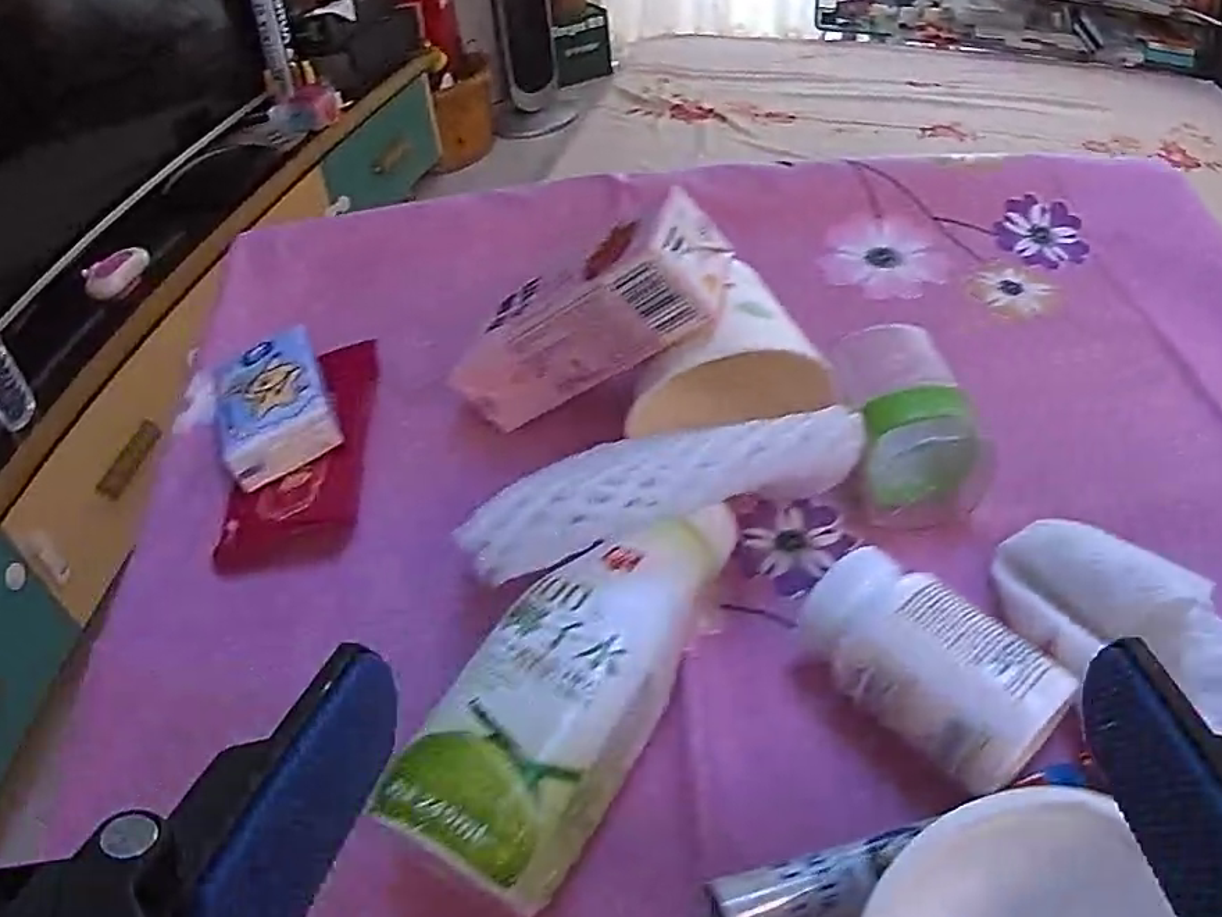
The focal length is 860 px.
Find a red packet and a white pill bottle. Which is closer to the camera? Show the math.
Red packet: pixel (307, 480), depth ≈ 34.9 cm
White pill bottle: pixel (932, 660), depth ≈ 23.7 cm
Comparison: 23.7 < 34.9
Closer: white pill bottle
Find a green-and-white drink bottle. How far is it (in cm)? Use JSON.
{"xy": [543, 716], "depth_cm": 21.9}
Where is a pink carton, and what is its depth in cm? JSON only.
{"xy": [585, 327], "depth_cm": 32.5}
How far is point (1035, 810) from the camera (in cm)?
19.3
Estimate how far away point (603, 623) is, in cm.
24.2
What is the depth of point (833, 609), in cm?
26.0
